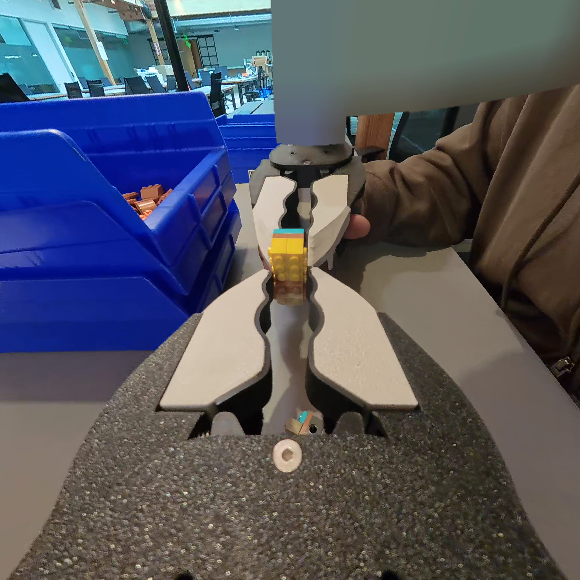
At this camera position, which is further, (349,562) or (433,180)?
(433,180)

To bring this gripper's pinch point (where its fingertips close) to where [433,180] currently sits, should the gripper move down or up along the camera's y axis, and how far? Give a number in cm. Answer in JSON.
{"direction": "up", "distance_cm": 13.1}

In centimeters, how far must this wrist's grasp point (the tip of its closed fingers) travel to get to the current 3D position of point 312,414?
10.0

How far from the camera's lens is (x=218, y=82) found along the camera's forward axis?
11.295 feet

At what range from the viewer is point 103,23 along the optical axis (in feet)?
16.045

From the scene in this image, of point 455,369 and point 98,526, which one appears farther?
point 455,369

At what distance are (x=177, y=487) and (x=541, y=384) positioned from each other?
267 mm

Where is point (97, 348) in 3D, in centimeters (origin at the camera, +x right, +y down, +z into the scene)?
(-18.1, 5.5, 22.9)

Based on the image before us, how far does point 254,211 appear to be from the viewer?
0.175 meters

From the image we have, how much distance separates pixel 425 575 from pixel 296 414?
6.21 inches

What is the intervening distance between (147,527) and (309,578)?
2.7 cm

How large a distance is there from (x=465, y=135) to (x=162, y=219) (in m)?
0.370

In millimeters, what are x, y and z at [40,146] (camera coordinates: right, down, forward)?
(-106, -61, 104)

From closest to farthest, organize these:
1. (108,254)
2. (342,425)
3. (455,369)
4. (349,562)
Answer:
(349,562)
(342,425)
(108,254)
(455,369)

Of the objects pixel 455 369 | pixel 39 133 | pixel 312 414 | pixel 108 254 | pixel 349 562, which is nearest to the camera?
pixel 349 562

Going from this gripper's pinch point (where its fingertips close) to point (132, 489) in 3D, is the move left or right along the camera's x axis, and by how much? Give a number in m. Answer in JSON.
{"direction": "left", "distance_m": 0.028}

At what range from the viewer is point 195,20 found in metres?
4.919

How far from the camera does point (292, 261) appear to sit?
0.119 m

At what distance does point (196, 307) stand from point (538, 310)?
29.3 cm

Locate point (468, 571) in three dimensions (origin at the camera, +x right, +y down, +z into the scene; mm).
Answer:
(27, 42, 37)

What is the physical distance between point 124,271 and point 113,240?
0.080ft

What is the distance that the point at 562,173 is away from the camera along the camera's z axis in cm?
18.3

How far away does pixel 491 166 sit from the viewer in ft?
0.959

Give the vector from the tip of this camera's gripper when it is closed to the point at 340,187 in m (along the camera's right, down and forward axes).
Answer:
(0.038, -0.067, 0.038)

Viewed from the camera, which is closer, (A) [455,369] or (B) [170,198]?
(B) [170,198]

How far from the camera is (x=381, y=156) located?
4.849 feet

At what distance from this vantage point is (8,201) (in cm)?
12.4
